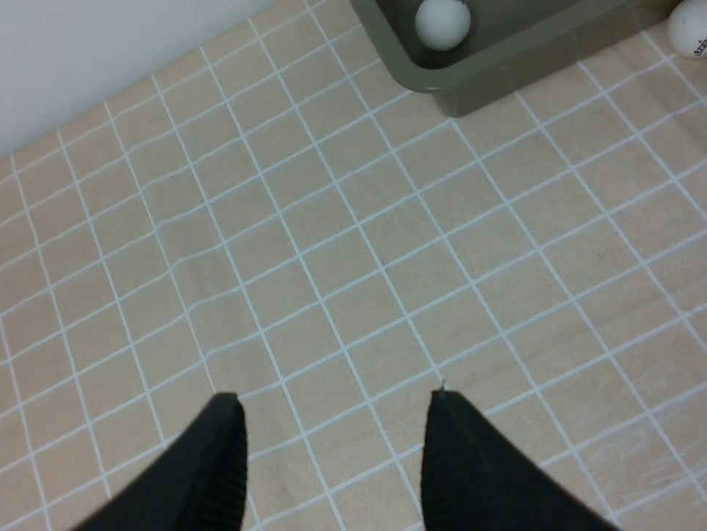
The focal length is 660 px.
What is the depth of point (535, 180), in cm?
45.4
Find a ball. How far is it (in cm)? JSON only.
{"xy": [442, 24], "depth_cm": 47.5}
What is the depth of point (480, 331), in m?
0.428
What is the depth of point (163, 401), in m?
0.469
